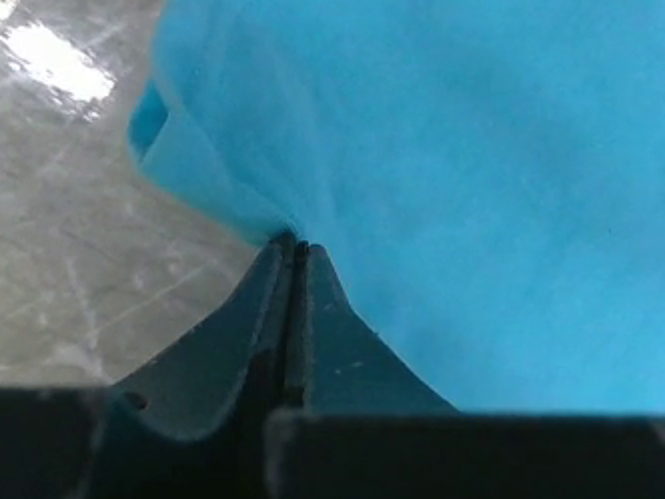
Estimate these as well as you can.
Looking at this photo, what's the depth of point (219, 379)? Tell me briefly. Roughly 0.084 m.
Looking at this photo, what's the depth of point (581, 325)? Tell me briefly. Roughly 0.221 m.
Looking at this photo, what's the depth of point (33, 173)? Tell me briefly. Roughly 0.190 m.
